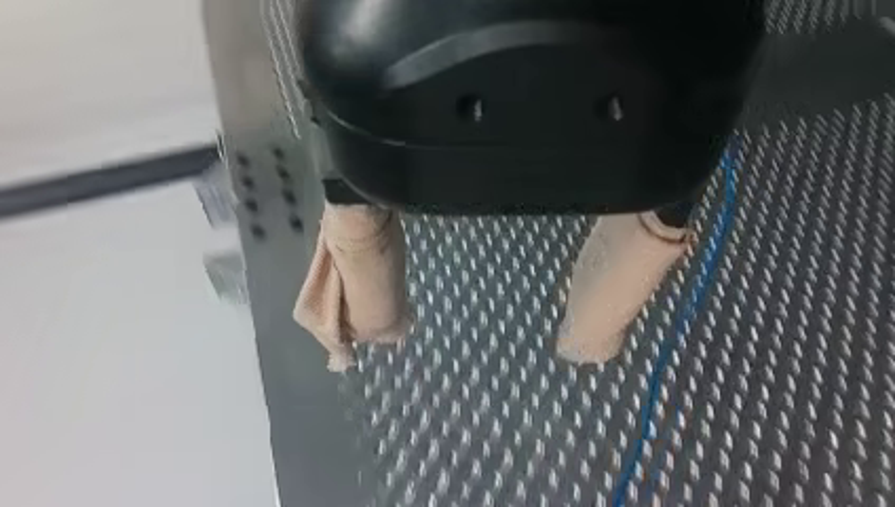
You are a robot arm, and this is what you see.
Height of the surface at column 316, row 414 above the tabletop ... 0 mm
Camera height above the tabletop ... 366 mm
